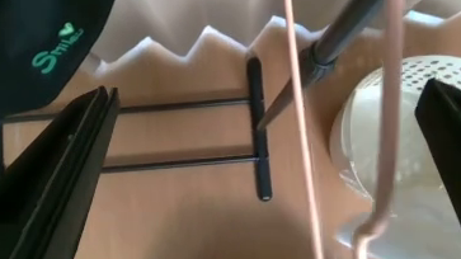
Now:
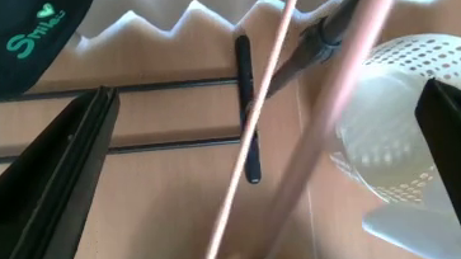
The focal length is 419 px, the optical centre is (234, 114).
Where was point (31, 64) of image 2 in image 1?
[52, 78]
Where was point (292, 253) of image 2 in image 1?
out of view
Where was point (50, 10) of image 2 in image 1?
[70, 29]
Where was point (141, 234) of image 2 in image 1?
[154, 250]
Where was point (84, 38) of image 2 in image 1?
[103, 62]
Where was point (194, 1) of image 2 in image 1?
[208, 27]
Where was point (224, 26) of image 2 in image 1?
[236, 49]
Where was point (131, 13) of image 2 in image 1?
[148, 39]
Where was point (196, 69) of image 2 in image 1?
[209, 90]
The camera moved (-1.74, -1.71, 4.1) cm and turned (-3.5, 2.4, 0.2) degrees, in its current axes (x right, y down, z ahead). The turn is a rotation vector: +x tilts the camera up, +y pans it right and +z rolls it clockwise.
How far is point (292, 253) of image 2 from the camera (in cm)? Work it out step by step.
Match in image 1: out of view, so can't triangulate
Estimated depth ≈ 113.9 cm
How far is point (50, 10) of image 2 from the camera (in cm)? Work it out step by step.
Match in image 1: (70, 29)
Lens distortion: small
Corrected for the turn = (70, 29) rotated by (3.5, -2.4, -0.2) degrees = (46, 1)
Disparity in y = 1 - 10 = -9 px, too small to triangulate
Estimated depth ≈ 48.8 cm
